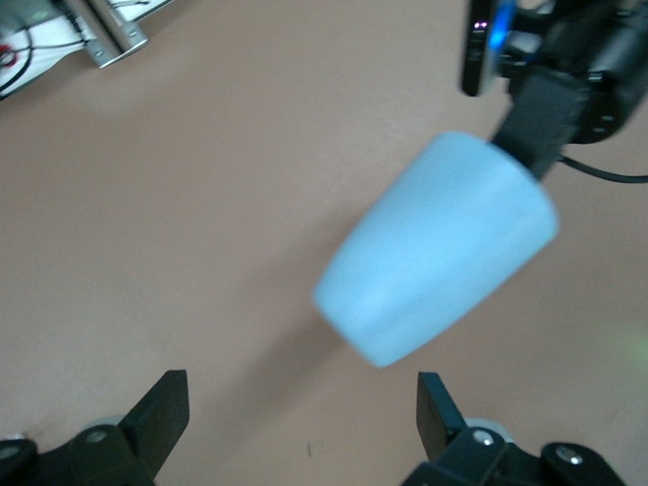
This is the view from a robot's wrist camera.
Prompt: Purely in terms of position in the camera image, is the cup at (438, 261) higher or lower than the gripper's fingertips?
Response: higher

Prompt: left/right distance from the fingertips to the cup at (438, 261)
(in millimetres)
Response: right 77 mm

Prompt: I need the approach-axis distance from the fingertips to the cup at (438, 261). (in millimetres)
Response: 73 mm

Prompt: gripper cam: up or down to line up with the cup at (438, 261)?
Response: up

